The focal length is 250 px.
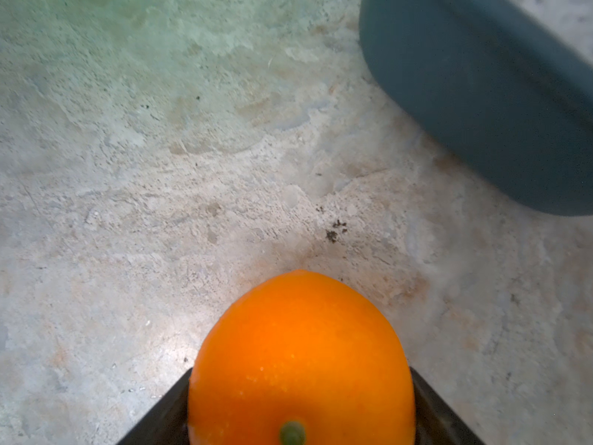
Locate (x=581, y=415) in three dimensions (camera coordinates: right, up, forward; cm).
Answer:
(13.1, -8.2, 11.0)

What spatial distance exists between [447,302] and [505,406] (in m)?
0.051

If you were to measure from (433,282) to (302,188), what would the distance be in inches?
3.01

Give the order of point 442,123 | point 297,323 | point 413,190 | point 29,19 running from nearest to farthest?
point 297,323 → point 442,123 → point 413,190 → point 29,19

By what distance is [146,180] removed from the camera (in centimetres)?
13.2

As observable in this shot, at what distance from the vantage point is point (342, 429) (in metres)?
0.061

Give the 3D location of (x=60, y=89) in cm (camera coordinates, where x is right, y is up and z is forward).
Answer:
(-12.9, 6.7, 14.0)

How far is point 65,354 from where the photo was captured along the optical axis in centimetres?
12.4

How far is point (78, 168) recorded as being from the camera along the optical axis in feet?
0.441

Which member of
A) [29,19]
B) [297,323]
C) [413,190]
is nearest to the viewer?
[297,323]

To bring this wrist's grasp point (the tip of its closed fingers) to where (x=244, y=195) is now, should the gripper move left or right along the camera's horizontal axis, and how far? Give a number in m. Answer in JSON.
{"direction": "left", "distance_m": 0.027}

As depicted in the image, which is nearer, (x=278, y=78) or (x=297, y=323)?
(x=297, y=323)

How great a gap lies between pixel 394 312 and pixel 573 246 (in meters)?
0.089

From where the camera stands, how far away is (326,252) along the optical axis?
0.124 metres

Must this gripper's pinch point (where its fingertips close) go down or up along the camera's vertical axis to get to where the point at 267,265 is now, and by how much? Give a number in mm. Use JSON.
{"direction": "up", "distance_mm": 35}

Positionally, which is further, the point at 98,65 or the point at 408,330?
the point at 98,65

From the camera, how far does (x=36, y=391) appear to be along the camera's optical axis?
122mm

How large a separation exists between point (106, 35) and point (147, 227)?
10.3cm

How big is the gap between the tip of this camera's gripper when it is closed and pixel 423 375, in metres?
0.065

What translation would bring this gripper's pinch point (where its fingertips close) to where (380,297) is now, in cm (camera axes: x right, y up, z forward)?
(4.0, 2.1, 2.8)

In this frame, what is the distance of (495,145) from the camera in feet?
0.303

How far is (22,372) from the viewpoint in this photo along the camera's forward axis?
4.86 inches

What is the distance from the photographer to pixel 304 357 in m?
0.064

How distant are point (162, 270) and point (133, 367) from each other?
0.047 metres

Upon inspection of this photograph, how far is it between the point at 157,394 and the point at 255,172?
114 millimetres

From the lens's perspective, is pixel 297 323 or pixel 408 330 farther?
pixel 408 330

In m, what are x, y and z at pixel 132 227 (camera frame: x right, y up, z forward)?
(-0.085, -0.003, 0.130)
